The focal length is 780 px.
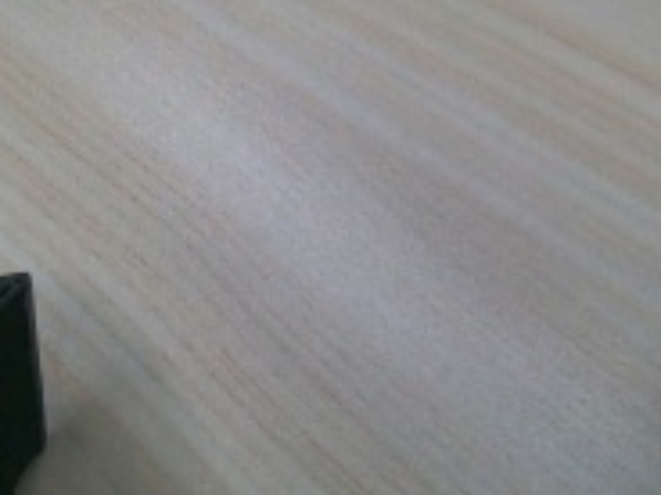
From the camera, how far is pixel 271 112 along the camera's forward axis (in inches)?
4.78

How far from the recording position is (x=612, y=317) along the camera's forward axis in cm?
10.7

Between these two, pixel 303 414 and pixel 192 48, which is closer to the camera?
pixel 303 414

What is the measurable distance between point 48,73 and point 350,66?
0.048 metres

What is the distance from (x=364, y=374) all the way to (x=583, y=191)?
43 mm

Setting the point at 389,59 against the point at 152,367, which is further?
the point at 389,59

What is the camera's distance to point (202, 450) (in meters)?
0.098

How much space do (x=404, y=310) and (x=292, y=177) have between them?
0.087 feet

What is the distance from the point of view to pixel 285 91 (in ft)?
0.405

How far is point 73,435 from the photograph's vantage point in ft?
0.325

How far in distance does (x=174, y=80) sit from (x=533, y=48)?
59mm

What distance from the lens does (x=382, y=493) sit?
9.6 cm

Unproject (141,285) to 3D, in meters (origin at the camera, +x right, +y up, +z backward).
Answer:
(-0.026, -0.005, -0.108)

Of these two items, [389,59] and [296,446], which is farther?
[389,59]

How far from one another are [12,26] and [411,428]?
9.2 cm

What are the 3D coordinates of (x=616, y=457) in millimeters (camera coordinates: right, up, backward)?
(36, -27, -98)

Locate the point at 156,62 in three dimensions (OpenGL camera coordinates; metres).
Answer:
(-0.028, 0.030, -0.126)

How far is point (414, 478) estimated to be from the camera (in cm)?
9.6

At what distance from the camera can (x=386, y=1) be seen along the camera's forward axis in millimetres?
132

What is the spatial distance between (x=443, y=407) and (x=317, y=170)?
39 millimetres

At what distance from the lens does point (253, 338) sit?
105 millimetres
